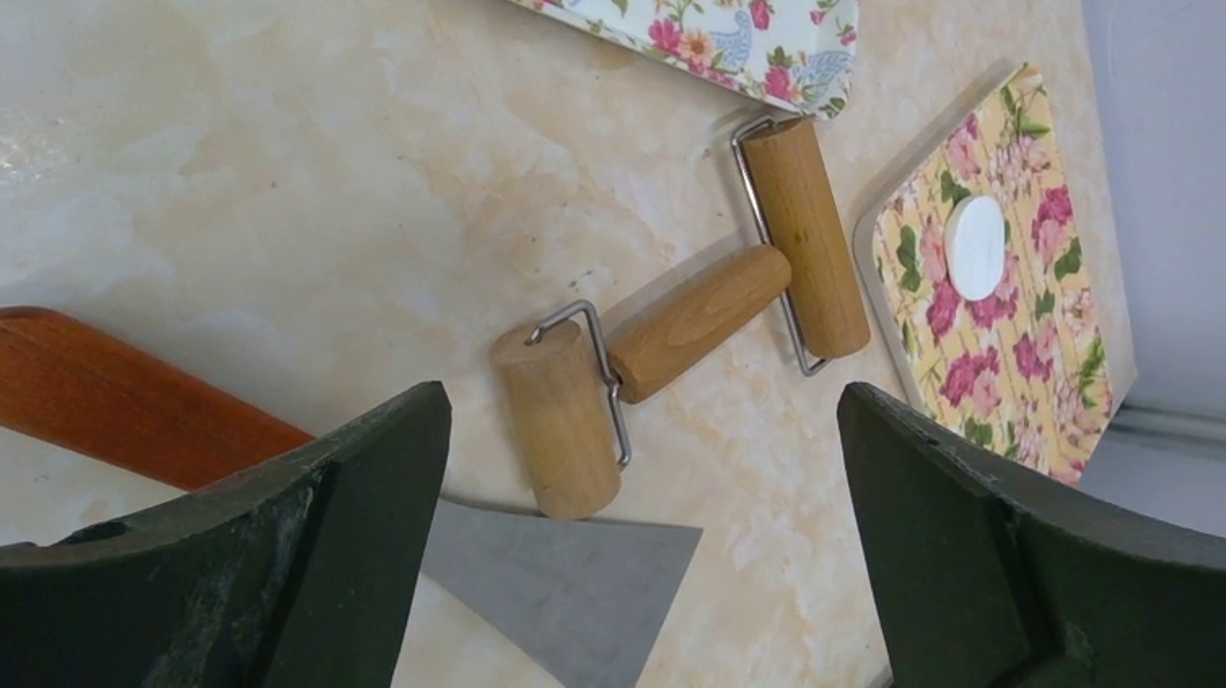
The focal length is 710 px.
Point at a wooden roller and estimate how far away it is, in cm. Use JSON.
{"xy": [785, 163], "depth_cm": 28.9}
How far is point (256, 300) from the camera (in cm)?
19.2
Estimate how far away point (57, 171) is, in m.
0.165
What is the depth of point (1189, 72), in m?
0.494
